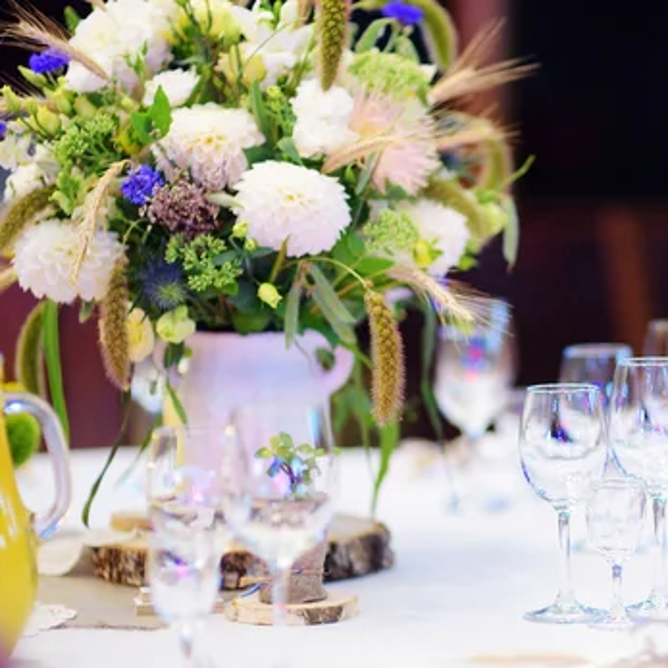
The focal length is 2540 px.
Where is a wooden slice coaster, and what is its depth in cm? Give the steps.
Pixel: (239, 565)
Endpoints: (93, 557), (389, 549)
Apparent size = √((389 - 93)² + (557 - 549)²) = 296 px
Physical size ≈ 25.6 cm
Depth = focal length × physical size / apparent size = 2540 × 25.6 / 296 = 219.7 cm
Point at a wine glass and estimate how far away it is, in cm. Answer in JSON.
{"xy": [282, 503], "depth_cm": 185.7}
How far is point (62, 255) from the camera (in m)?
2.07
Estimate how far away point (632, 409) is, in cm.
202.9
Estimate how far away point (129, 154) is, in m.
2.10
